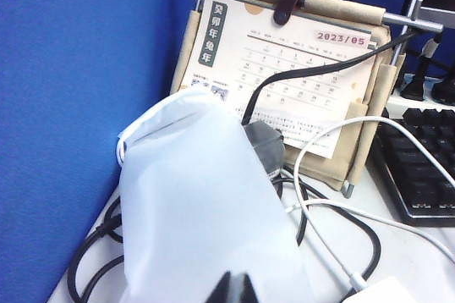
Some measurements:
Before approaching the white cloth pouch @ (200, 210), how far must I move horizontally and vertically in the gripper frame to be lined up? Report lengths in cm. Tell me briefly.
Shift 3.6 cm to the left and 7.7 cm down.

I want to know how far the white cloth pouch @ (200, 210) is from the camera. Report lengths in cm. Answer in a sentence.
In this image, the depth of the white cloth pouch @ (200, 210) is roughly 23.1 cm.

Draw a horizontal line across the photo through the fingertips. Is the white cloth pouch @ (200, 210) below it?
No.

